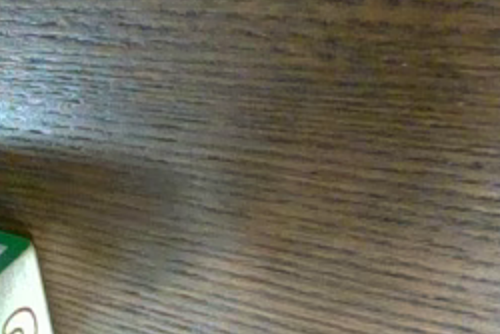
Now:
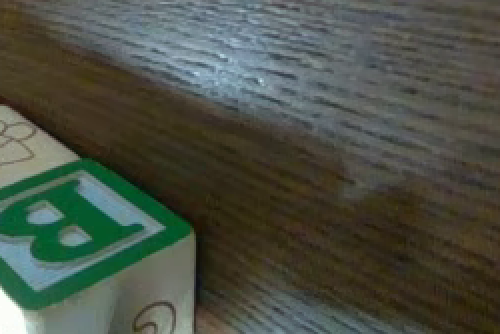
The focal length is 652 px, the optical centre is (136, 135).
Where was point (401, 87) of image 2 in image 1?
[267, 138]
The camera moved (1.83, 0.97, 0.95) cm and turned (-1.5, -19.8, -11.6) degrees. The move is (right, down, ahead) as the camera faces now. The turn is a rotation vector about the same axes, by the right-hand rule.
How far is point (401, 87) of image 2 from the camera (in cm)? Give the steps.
Match in image 1: (267, 138)
Lens distortion: small
Corrected for the turn = (267, 138) rotated by (1.5, 19.8, 11.6) degrees = (526, 175)
Parallax in x = 526 - 401 = 125 px
Pixels from centre = 526 - 136 = 390 px
Depth = (focal length * move right - pixels from centre * move ahead) / parallax = (652 * 1.83 - 390 * 0.95) / 125 = (1193.16 - 370.5) / 125 = 822.66 / 125 = 6.6 cm
